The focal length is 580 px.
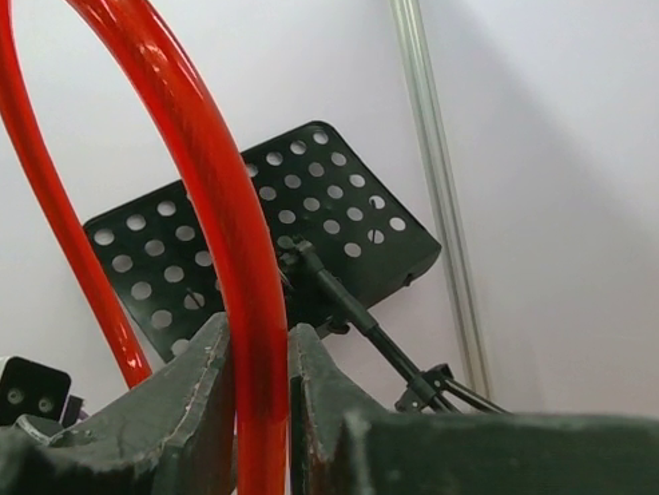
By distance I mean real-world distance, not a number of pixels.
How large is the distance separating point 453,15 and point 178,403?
35.56 inches

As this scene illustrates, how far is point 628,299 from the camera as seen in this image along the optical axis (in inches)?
29.27

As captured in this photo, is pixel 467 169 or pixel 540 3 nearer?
pixel 540 3

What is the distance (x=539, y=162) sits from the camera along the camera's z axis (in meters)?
0.81

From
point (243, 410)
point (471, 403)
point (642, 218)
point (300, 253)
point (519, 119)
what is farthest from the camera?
point (519, 119)

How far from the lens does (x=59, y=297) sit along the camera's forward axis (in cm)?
62.8

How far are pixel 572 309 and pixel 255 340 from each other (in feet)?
2.54

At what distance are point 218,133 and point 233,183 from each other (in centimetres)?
1.0

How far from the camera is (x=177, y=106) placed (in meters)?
0.11

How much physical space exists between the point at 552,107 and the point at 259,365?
0.75 m

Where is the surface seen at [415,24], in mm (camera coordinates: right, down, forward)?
(134, -354, 932)

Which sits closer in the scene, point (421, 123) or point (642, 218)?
point (642, 218)

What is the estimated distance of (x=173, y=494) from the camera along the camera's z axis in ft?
0.21

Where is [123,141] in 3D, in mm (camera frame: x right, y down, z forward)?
(-254, -131, 691)

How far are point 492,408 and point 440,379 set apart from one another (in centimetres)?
5.6

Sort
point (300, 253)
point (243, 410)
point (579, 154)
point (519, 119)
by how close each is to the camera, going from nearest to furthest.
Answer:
point (243, 410) < point (300, 253) < point (579, 154) < point (519, 119)

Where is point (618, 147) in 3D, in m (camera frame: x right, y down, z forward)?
(0.347, -0.120, 0.721)

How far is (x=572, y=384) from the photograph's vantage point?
2.721ft

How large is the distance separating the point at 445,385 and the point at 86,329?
403 mm

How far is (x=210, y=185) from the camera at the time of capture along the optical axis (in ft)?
0.36

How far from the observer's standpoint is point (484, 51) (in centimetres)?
85.1

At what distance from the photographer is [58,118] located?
25.58 inches

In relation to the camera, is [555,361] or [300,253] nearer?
[300,253]
